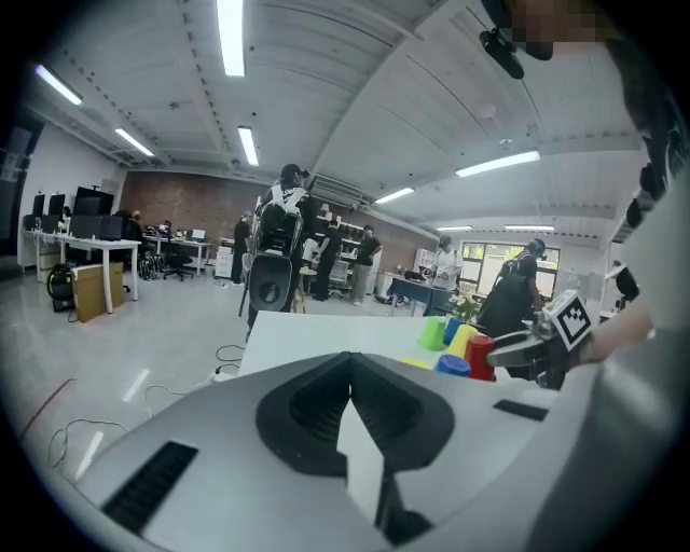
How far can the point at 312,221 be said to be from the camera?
1.33m

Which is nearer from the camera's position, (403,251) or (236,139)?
(236,139)

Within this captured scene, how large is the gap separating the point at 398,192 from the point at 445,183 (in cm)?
101.3

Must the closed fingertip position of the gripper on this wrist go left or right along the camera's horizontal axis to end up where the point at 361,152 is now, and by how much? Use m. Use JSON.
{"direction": "right", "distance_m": 0.240}

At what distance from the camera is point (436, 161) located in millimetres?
2226

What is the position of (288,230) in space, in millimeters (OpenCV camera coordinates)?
(-453, -343, 1183)

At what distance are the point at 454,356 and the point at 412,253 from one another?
5.38m

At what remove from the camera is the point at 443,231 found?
493.3cm

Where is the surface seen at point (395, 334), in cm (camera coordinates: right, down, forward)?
(13.8, 17.5, 45.1)

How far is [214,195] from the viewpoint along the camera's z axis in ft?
10.67

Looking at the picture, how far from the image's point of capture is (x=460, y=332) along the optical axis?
1.147ft

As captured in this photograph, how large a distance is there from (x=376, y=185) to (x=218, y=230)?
13.637ft

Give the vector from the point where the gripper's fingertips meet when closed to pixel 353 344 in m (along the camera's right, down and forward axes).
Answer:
(0.005, 0.109, 0.253)

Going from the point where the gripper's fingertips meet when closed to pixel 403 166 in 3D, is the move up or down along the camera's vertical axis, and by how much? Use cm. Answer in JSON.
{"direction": "up", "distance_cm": 209.5}

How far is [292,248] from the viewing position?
1.19 meters

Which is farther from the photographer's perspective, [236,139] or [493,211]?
[493,211]

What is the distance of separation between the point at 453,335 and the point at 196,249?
195.61 inches

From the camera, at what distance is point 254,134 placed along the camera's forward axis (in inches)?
82.49

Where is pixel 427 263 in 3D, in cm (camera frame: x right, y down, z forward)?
(254.4, -36.3, 489.6)

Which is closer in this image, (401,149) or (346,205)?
(401,149)

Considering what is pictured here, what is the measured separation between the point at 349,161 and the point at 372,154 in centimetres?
52.2

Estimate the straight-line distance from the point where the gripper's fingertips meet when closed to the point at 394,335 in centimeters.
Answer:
37.8

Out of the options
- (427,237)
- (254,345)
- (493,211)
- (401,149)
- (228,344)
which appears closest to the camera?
(254,345)

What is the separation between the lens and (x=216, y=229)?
341.3cm

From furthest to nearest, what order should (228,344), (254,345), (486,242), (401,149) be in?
(486,242) → (401,149) → (228,344) → (254,345)

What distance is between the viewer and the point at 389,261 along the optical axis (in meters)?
4.95

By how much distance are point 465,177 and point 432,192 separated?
0.95 meters
